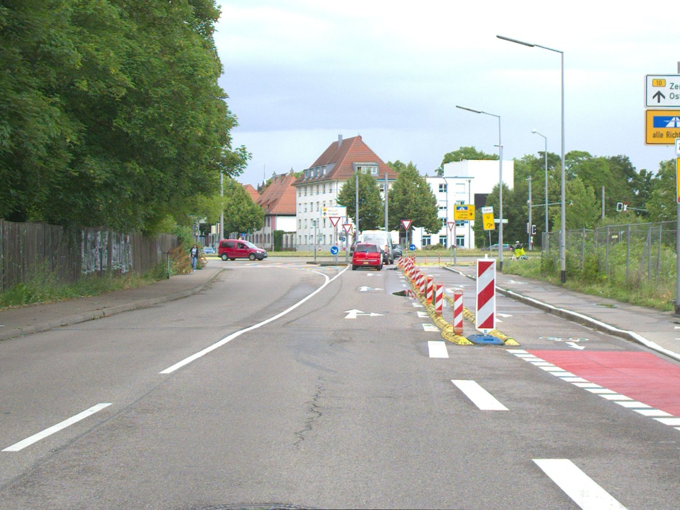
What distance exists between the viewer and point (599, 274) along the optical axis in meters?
49.2

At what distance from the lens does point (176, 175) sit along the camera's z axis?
4114 cm

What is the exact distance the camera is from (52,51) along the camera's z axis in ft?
101

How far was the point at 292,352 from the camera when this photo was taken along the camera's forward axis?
18710 mm

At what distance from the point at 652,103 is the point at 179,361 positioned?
15488mm

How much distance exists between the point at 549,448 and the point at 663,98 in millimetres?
20726

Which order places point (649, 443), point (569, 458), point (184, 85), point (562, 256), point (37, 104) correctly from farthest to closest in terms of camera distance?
point (562, 256) → point (184, 85) → point (37, 104) → point (649, 443) → point (569, 458)

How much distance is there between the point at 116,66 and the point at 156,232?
26458 mm

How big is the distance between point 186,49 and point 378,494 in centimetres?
3312

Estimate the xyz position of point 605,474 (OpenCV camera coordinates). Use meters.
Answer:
(1.70, 1.40, 9.35)

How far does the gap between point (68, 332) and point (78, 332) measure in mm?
157

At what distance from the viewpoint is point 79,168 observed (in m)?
37.5

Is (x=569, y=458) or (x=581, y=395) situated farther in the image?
(x=581, y=395)

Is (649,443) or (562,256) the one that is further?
(562,256)

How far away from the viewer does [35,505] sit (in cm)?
801

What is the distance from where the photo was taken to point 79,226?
40.5m

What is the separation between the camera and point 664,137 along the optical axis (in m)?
29.8

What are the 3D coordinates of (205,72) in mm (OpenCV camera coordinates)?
(-3718, -5010, 40305)

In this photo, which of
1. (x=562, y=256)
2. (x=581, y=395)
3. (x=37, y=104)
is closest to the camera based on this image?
(x=581, y=395)

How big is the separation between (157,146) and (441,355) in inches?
835

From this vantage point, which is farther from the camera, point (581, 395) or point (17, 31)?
point (17, 31)

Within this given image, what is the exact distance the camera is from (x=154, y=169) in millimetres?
37736

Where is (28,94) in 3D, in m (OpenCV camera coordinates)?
(-5.37, -2.74, 25.09)
